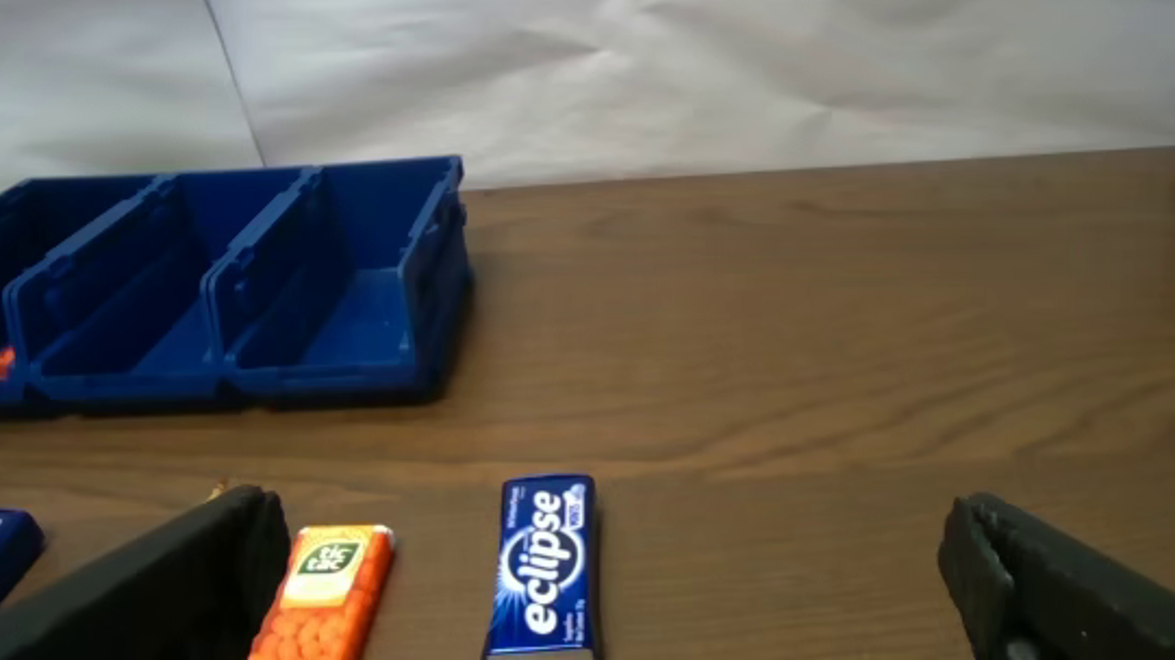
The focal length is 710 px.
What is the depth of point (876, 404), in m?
0.36
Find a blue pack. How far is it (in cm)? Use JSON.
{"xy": [548, 548], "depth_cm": 26.4}
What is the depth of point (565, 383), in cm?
38.7
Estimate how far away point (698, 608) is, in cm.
26.6
